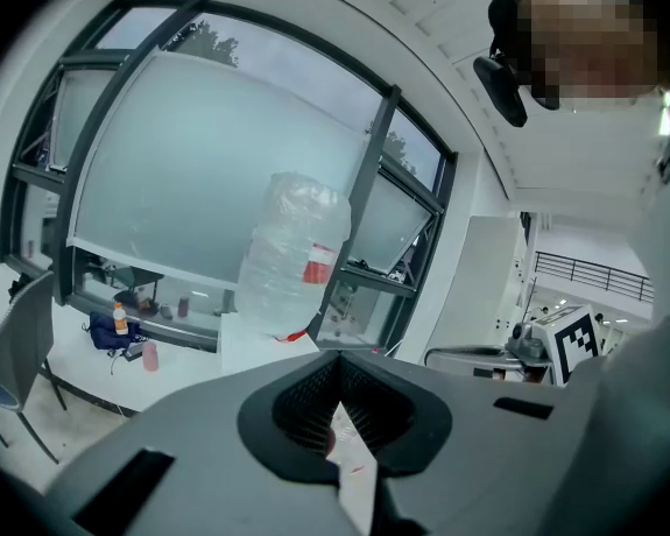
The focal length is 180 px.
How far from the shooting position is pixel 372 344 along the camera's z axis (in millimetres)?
1699

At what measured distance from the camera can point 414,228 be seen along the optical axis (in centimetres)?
151.5

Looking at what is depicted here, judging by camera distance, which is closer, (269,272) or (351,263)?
(269,272)

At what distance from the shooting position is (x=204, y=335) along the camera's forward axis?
3.015 ft

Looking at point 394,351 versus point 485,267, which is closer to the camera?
point 485,267

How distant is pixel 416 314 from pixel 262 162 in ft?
5.366

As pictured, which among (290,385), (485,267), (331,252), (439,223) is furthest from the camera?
(439,223)

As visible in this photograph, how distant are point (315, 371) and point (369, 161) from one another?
124.3 cm

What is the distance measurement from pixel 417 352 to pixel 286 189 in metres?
1.565

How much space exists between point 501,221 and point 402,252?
87.1 cm

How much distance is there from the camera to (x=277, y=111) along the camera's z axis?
0.774 metres

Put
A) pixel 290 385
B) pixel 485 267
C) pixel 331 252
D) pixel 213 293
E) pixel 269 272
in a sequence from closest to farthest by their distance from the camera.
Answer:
pixel 290 385, pixel 269 272, pixel 331 252, pixel 213 293, pixel 485 267

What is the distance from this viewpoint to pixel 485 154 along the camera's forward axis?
1.248 metres

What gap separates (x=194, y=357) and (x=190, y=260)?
52.6 cm

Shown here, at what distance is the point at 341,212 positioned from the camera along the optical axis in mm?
455

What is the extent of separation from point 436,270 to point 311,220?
1397 mm

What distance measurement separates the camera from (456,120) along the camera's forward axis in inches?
41.65

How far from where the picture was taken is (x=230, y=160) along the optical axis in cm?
75.4

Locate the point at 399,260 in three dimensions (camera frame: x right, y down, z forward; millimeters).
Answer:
(597, -69, 1572)

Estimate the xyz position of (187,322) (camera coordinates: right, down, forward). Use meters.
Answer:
(-0.928, 0.343, 0.901)

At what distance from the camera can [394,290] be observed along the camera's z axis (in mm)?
1413

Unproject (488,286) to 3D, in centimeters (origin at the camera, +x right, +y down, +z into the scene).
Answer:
(110.3, 13.8, 100.9)

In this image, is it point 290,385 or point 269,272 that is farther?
point 269,272
